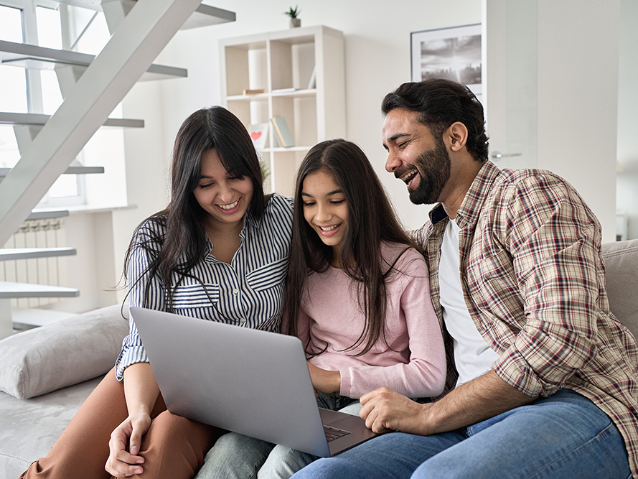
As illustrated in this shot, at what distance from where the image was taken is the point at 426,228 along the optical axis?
163 centimetres

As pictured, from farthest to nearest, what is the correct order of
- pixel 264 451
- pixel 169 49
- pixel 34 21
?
pixel 169 49
pixel 34 21
pixel 264 451

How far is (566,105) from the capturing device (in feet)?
9.98

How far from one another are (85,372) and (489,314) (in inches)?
44.7

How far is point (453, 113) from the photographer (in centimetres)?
145

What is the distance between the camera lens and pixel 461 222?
1393mm

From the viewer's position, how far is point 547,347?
1.12m

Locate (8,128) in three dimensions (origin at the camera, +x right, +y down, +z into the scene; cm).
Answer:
(-214, -77, 439)

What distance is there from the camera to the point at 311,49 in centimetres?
448

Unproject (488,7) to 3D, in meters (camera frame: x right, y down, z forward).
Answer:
(0.77, -1.05, 2.89)

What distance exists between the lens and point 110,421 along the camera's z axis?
131 centimetres

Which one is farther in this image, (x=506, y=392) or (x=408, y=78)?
(x=408, y=78)

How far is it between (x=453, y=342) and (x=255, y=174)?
0.61m

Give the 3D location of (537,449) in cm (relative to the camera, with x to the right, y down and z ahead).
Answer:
(35, 34, 103)

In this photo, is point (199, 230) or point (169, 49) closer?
point (199, 230)

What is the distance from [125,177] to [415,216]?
2.29m

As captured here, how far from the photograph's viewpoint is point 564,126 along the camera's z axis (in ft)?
10.0

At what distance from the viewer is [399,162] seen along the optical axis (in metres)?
1.48

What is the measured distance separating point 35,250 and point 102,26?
8.43 feet

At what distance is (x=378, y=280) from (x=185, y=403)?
1.63ft

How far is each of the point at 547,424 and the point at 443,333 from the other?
43cm

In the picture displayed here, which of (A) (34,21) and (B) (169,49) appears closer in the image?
(A) (34,21)

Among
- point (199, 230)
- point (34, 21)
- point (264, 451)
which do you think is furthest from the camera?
point (34, 21)
